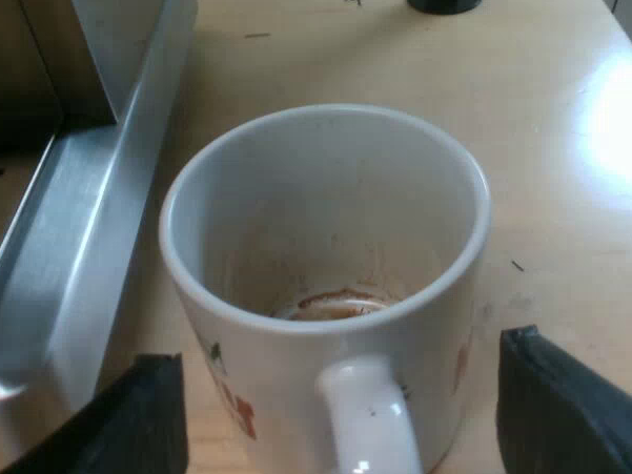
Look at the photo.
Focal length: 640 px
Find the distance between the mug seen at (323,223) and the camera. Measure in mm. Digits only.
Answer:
215
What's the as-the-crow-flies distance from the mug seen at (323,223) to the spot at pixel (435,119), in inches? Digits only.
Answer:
6.0
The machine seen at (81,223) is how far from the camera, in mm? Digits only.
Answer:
227
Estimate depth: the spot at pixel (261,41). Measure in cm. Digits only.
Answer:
41.3
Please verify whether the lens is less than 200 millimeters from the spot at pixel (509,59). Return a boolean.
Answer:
false
